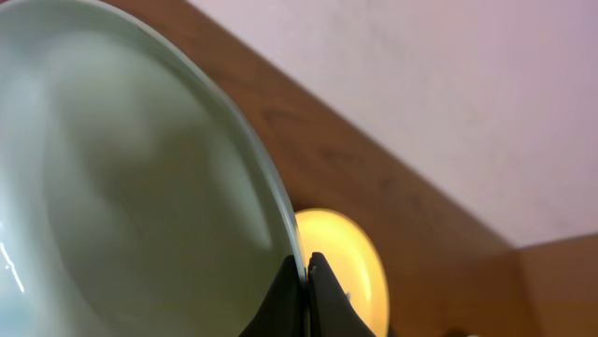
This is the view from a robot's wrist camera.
**Question:** How far does the camera sit from pixel 411,246? Reply in plain English.
**Answer:** The z-distance from the camera to pixel 411,246 is 51.1 cm.

**Question:** Work out which of pixel 318,192 and pixel 424,109 is closer to the camera. Reply in plain English.
**Answer:** From the camera's viewpoint, the closer of pixel 318,192 and pixel 424,109 is pixel 318,192.

**Question:** pixel 338,27 further than 100 cm from cam
(Y/N)
**Answer:** N.

**Question:** Next: pixel 391,256 or pixel 342,113, which is closer to the camera? Reply in plain English.
**Answer:** Between pixel 391,256 and pixel 342,113, the one closer to the camera is pixel 391,256.

**Question:** How far would I have to move to get from pixel 338,27 to pixel 318,192 in a straight line? Reply in plain English.
**Answer:** The real-world distance between pixel 338,27 and pixel 318,192 is approximately 23.5 cm.

